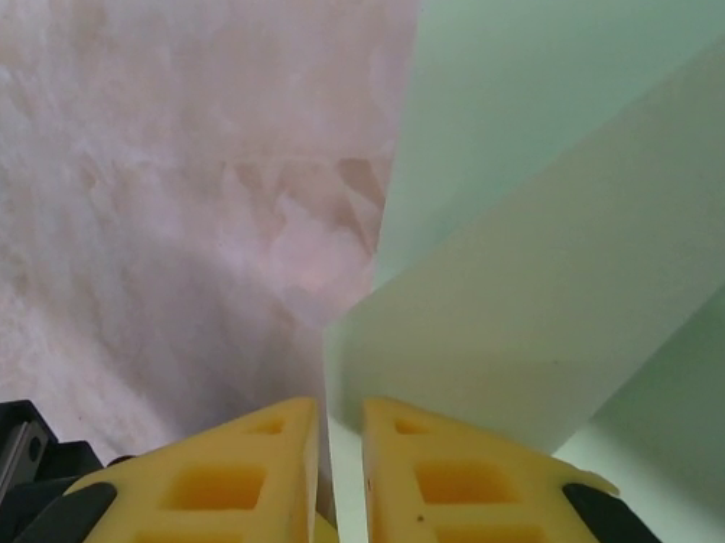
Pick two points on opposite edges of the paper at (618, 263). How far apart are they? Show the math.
Actual size ~ 3.0 cm
Endpoints: (546, 168), (672, 333)
Size in the image = sqrt((672 - 546)**2 + (333 - 168)**2) = 208 px
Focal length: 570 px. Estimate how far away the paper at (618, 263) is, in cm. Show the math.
Depth = focal length * actual size / size in the image = 570 * 3.0 / 208 = 8.2 cm
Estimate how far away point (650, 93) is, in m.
0.078
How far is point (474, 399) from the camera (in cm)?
8.9
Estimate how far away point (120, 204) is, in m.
0.192
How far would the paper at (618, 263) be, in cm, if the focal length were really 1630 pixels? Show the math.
Depth = focal length * actual size / size in the image = 1630 * 3.0 / 208 = 23.5 cm
